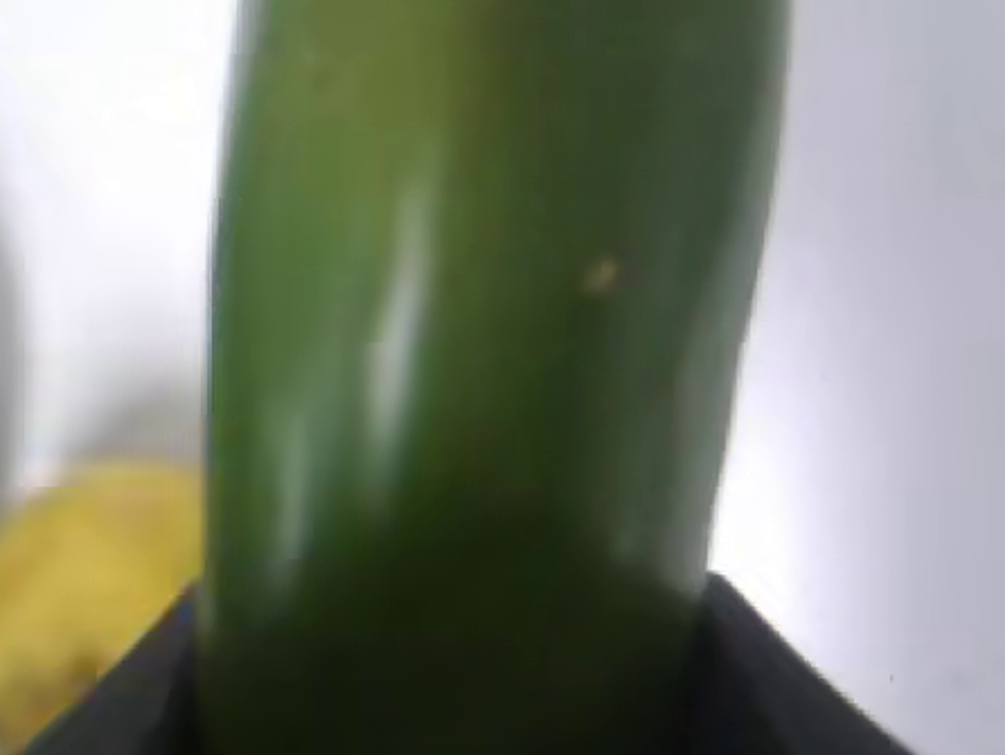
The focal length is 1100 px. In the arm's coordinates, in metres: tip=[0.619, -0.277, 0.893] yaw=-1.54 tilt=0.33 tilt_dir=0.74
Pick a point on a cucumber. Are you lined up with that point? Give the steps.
Cucumber: at (481, 361)
Spot straight below the gripper: (451, 642)
Gap right in the picture ~ 0.009 m
Gap up in the picture ~ 0.037 m
Picture right, in the arm's axes = (cos(yaw), sin(yaw)) = (cos(-1.54), sin(-1.54)) = (0.031, -1.000)
Picture up, in the arm's axes = (-sin(yaw), cos(yaw)) = (1.000, 0.031)
Move = gap right * picture right + gap up * picture up = 0.009 * (0.031, -1.000) + 0.037 * (1.000, 0.031) = (0.037, -0.008) m
Target = tip + move = (0.619, -0.277) + (0.037, -0.008) = (0.656, -0.285) m
Distance to move = sqrt(0.037**2 + (-0.008)**2) = 0.038 m
Lined up (within 0.02 m)? 0.038 >= 0.02, so no
